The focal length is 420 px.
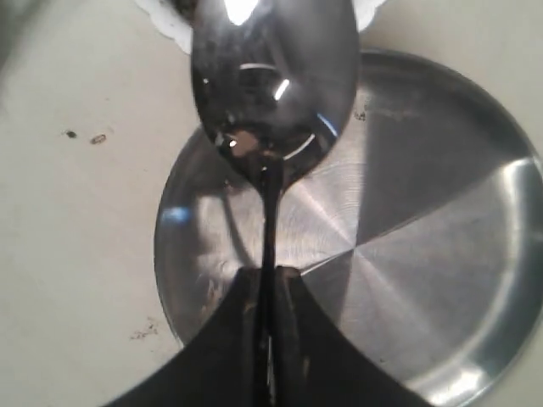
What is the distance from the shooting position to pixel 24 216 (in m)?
0.273

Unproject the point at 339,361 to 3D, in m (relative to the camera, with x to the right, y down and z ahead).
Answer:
(0.012, 0.030, 0.072)

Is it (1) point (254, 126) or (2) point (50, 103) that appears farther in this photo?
(2) point (50, 103)

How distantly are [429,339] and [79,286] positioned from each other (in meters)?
0.243

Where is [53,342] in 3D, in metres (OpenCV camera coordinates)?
(-0.147, 0.106, 0.287)

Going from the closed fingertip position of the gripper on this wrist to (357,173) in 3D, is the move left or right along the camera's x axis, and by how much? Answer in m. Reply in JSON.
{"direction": "right", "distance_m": 0.058}

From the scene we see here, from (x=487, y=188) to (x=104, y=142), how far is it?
25.1 cm

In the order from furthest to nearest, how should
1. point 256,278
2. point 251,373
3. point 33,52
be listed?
point 33,52, point 256,278, point 251,373

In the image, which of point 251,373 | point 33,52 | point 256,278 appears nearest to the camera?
point 251,373

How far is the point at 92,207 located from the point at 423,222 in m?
0.220

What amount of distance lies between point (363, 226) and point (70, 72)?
0.213 meters

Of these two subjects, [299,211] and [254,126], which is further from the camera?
[299,211]

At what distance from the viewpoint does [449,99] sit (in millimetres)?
258

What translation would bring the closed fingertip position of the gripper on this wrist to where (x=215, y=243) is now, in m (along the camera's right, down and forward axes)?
(-0.036, 0.006, 0.160)

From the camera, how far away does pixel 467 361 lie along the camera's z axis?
29.4 centimetres

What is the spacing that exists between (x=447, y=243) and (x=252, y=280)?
220 mm

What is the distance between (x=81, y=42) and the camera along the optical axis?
26.2cm

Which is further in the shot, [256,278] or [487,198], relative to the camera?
[487,198]

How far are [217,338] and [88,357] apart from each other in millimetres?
256

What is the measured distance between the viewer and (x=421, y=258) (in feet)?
0.942

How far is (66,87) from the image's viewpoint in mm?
265

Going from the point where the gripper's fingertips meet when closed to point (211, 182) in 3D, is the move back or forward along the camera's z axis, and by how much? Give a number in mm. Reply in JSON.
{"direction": "forward", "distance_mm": 153}

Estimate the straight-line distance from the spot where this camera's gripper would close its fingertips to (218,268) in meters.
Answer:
0.167

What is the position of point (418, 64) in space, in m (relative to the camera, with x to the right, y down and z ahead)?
(0.091, -0.075, 0.259)

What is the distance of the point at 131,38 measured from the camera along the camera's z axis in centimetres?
26.3

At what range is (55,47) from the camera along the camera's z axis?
0.857 ft

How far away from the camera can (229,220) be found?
0.279 metres
